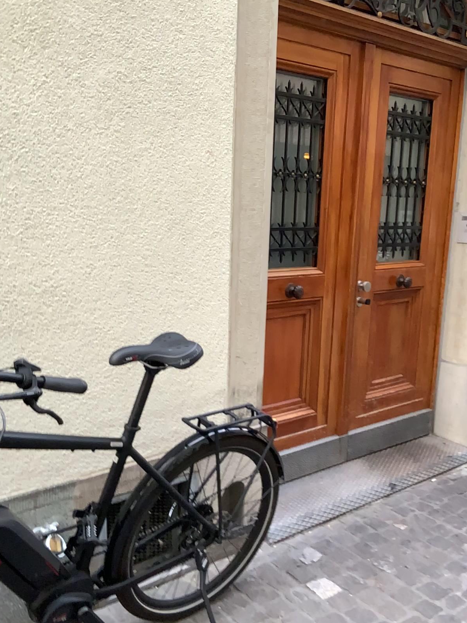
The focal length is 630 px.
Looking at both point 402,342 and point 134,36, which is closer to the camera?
point 134,36

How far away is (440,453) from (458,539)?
2.81 ft

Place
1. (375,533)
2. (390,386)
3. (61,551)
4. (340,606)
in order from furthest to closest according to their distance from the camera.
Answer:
(390,386)
(375,533)
(340,606)
(61,551)

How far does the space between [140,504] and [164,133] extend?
1.20 metres

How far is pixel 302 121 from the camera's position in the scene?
2906 millimetres

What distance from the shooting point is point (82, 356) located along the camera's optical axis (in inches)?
80.1

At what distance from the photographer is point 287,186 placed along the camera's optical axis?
115 inches

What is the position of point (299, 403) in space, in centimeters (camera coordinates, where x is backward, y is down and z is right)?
(-317, 47, 33)

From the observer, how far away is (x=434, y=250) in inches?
143

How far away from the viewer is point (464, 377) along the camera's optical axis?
3.60m

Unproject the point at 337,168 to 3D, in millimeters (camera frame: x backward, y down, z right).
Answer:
(-3049, -684, 500)

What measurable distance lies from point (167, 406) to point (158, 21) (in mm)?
1285

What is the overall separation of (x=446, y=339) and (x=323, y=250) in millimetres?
1129

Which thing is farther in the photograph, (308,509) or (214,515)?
(308,509)

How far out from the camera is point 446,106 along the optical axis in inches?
138

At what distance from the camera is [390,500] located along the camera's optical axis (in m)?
3.08

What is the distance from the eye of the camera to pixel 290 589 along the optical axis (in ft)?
7.70

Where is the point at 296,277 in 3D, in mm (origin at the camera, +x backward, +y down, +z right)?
(-3030, -163, 303)

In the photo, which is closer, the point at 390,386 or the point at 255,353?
the point at 255,353

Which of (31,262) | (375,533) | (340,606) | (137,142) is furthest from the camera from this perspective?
(375,533)

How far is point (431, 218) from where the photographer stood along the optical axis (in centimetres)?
358

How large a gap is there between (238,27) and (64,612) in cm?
195

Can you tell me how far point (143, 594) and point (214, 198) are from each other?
4.55 ft
